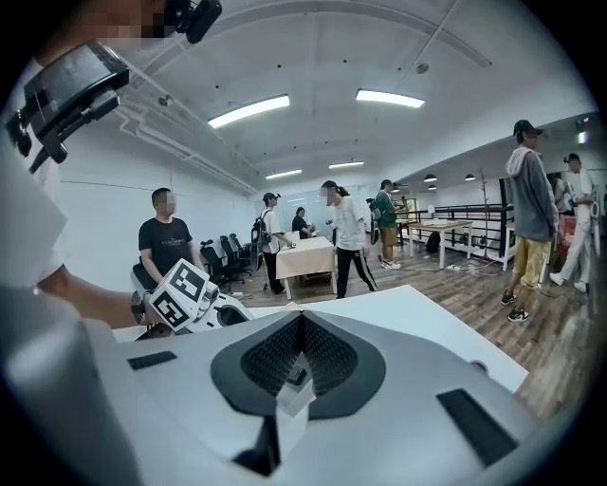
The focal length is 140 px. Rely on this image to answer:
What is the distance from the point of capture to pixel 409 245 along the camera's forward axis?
362.7 centimetres

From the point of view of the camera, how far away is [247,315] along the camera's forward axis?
0.888ft

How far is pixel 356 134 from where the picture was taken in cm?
366.5

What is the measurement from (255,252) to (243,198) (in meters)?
3.67

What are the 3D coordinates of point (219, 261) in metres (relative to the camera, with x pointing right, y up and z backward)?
(-1.697, -0.370, -2.705)

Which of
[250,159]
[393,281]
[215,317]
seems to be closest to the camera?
[215,317]

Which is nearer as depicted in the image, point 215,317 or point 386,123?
point 215,317

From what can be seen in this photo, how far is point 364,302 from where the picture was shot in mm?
556

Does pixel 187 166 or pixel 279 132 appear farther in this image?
pixel 279 132

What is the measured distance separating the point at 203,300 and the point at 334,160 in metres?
6.15

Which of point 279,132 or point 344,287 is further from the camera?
point 279,132

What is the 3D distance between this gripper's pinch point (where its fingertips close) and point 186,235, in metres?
1.45

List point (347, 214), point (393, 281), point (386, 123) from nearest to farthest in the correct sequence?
point (347, 214) < point (393, 281) < point (386, 123)

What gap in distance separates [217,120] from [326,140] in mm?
3599

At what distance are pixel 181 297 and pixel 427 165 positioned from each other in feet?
15.45

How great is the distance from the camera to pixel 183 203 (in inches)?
94.31

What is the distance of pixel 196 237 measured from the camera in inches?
106.66

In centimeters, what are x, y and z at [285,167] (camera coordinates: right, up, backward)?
(-62.4, 296.5, -518.2)

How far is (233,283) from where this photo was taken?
3190 mm

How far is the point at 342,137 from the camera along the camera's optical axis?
382.3 centimetres

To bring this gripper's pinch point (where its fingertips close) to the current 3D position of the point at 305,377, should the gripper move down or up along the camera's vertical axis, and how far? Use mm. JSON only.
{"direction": "down", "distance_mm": 264}

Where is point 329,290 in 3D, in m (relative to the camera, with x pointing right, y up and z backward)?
(0.435, -0.748, -2.173)

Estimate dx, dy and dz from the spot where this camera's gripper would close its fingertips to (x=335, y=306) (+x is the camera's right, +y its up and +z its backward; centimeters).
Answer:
(15.0, -21.6, -47.3)

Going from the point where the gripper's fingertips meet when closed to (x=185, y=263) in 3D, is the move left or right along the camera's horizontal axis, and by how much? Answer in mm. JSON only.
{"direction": "left", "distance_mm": 184}

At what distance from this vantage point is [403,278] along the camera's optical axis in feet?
6.64

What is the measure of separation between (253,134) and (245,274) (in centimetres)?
378.4

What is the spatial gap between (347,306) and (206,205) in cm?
382.2
